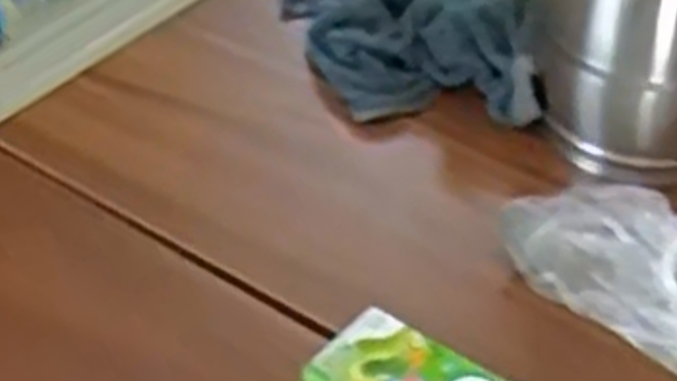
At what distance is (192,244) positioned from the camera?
894 mm

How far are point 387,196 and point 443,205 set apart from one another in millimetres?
41

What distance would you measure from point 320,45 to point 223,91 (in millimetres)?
84

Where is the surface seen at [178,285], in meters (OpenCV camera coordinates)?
(-0.105, 0.062, 0.853)

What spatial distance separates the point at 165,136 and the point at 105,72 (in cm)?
7.4

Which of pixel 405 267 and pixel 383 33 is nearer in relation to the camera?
pixel 405 267

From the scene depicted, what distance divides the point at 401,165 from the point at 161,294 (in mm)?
200

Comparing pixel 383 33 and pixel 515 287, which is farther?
pixel 383 33

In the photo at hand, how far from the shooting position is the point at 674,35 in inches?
32.31

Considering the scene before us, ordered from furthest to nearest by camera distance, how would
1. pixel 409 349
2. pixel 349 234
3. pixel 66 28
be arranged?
pixel 66 28 > pixel 349 234 > pixel 409 349

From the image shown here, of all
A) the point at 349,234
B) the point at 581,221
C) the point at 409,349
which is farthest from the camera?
the point at 349,234

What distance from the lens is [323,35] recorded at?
0.999 meters

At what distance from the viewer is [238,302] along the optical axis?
84.5cm

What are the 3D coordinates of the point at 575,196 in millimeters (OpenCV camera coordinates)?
(153, 4, 826)

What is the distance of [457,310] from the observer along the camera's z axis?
83.0cm

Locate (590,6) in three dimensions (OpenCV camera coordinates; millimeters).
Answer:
(169, -123, 854)

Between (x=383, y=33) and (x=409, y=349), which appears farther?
(x=383, y=33)

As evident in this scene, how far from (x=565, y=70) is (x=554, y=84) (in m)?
0.014

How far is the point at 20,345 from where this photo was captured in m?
0.802

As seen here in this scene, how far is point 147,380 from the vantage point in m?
0.781

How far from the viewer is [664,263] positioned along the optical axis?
77.0cm

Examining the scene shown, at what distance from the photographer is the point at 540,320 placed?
80.0 centimetres

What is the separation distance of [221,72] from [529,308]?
317 millimetres
